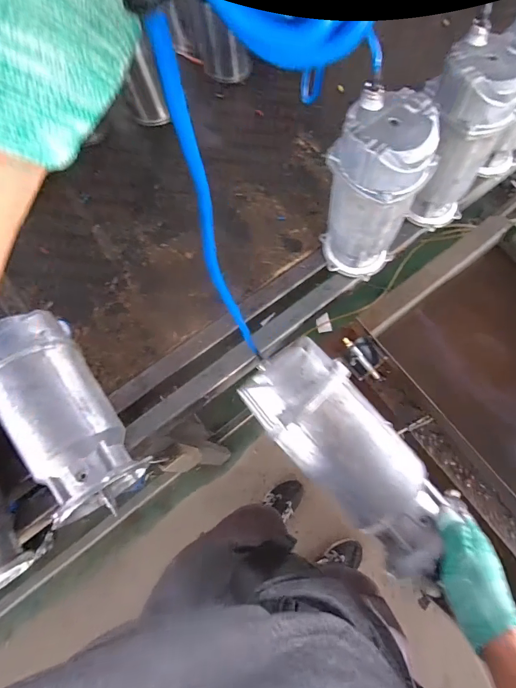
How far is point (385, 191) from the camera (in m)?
0.54
